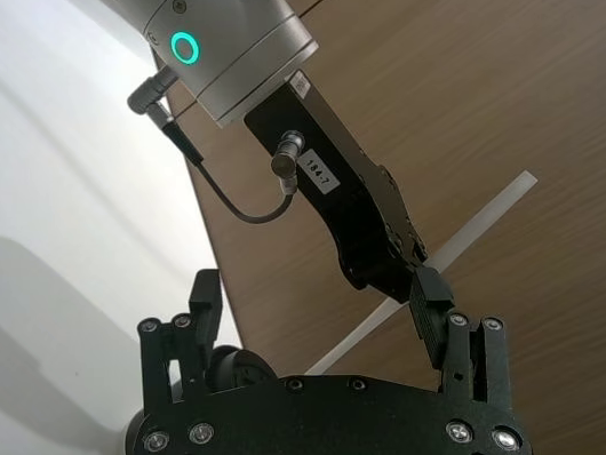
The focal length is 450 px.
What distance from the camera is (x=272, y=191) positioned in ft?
1.98

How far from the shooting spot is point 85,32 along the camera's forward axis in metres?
0.59

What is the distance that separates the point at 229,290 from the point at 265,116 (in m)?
0.41

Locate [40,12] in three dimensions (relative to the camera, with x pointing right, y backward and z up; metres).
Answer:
(-0.312, -0.516, 0.257)

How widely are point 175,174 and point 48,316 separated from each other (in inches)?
12.41

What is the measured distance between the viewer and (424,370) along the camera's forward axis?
1.400 ft

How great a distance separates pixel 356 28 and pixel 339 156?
1.627 ft

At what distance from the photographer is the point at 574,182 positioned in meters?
0.41

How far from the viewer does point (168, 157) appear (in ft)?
2.01

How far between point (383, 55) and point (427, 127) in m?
0.14

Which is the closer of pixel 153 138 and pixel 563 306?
pixel 563 306

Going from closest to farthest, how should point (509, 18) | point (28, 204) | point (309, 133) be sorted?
point (309, 133) → point (28, 204) → point (509, 18)

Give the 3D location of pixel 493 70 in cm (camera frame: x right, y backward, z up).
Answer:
(20.9, -49.6, 17.3)

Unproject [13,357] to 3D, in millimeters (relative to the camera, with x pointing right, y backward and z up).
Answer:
(-188, -283, -84)

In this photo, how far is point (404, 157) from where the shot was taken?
0.51 meters

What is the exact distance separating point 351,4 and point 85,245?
1.639 ft

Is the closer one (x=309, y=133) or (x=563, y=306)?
(x=309, y=133)

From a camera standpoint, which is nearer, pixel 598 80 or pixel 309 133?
pixel 309 133

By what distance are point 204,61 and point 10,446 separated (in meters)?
0.25

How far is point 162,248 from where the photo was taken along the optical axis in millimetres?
487

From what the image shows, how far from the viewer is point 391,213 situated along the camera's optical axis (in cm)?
22.0

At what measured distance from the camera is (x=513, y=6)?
0.51 m

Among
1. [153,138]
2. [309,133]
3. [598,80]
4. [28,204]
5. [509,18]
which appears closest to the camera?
[309,133]
